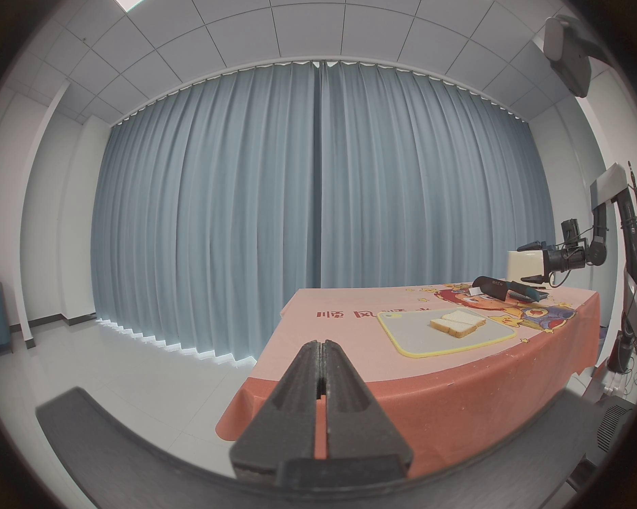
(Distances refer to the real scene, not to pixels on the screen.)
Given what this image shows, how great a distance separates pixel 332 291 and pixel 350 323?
1.079 ft

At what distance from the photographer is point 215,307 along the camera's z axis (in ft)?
4.151

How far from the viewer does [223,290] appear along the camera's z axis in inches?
50.40

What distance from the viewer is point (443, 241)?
124.0 cm

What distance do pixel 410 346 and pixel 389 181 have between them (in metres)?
1.285

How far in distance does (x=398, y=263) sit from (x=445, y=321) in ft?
3.286

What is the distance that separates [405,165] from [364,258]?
82.7 cm

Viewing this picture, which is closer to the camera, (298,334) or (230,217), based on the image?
(298,334)

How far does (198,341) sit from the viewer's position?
4.154ft

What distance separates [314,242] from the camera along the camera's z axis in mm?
1245

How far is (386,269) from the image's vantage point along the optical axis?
1248 mm

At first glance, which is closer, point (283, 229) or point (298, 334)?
point (298, 334)

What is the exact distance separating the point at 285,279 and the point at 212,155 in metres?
1.233

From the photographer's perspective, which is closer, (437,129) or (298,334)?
(298,334)

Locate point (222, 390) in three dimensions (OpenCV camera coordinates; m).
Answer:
(-0.650, 0.921, 0.919)

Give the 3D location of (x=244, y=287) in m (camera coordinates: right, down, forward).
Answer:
(-0.567, 0.255, 1.286)

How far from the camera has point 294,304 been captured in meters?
0.515

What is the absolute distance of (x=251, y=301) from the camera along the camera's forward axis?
4.145ft

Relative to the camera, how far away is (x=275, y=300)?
1246 mm

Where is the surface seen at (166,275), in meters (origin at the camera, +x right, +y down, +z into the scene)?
(-1.345, 0.185, 1.266)

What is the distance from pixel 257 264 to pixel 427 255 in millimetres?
1278
